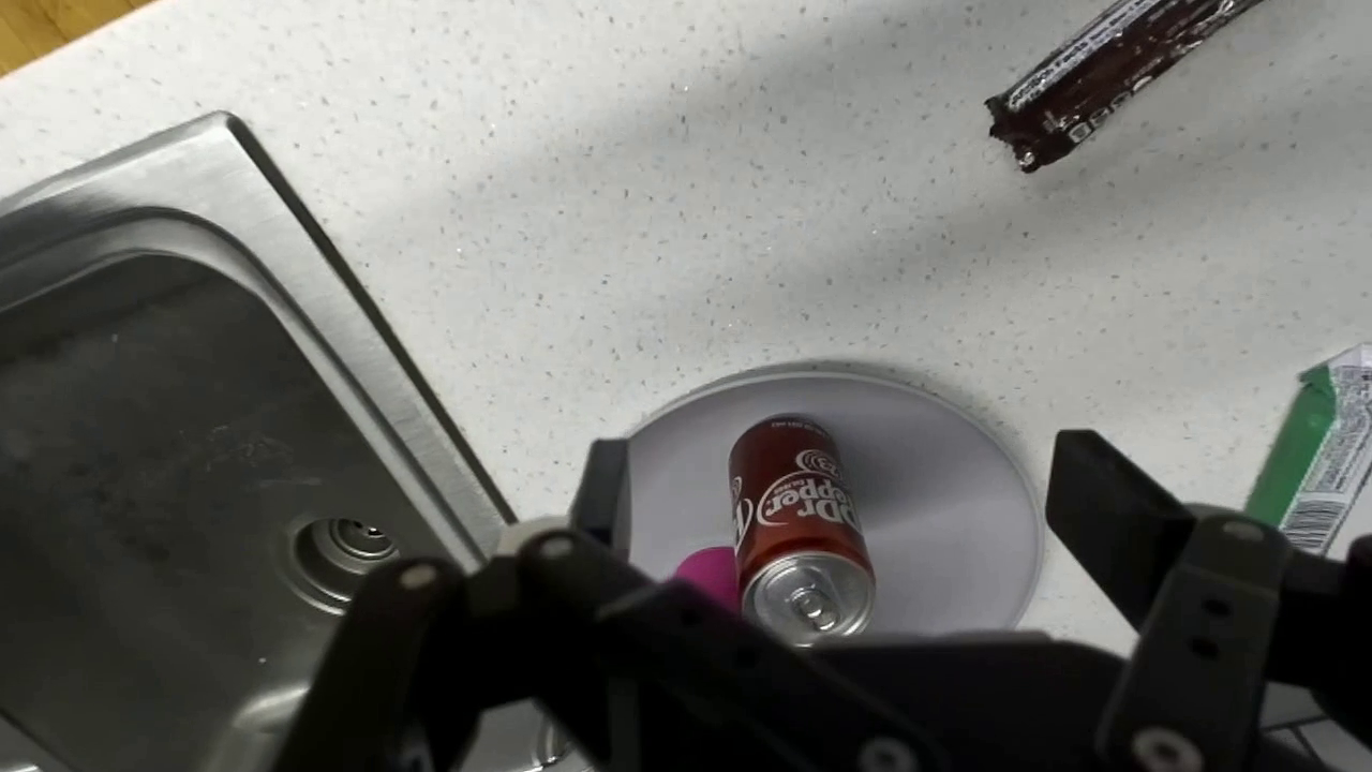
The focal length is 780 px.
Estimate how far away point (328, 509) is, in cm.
60.2
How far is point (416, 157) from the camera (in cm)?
33.3
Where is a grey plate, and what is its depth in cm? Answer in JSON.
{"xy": [950, 513], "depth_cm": 42.7}
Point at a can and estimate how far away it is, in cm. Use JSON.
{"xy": [807, 580], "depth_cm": 31.3}
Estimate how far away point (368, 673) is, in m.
0.087
